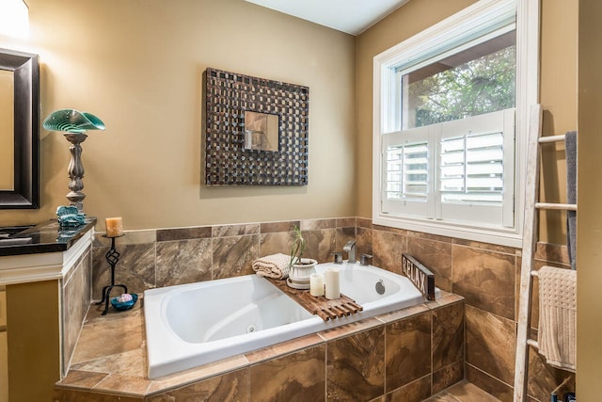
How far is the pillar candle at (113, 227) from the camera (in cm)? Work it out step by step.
Edge pixels: (114, 217), (114, 237)
Actual span ≈ 11.5 cm
Span in the image = 237 − 217 = 20 px
Focal length ≈ 300 px
Distance = focal length × actual span ÷ span in the image = 300 × 11.5 ÷ 20 = 172.5 cm
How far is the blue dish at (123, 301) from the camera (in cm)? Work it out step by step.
Edge pixels: (110, 305), (138, 296)
Actual span ≈ 16.0 cm
Span in the image = √((138 − 110)² + (305 − 296)²) = 29 px
Distance = focal length × actual span ÷ span in the image = 300 × 16.0 ÷ 29 = 165.5 cm
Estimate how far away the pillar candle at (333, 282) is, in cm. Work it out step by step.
Edge pixels: (331, 268), (332, 300)
Actual span ≈ 18.3 cm
Span in the image = √((332 − 331)² + (300 − 268)²) = 32 px
Distance = focal length × actual span ÷ span in the image = 300 × 18.3 ÷ 32 = 171.6 cm
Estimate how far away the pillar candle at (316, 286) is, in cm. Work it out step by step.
Edge pixels: (317, 273), (316, 297)
Actual span ≈ 14.1 cm
Span in the image = √((317 − 316)² + (297 − 273)²) = 24 px
Distance = focal length × actual span ÷ span in the image = 300 × 14.1 ÷ 24 = 176.2 cm
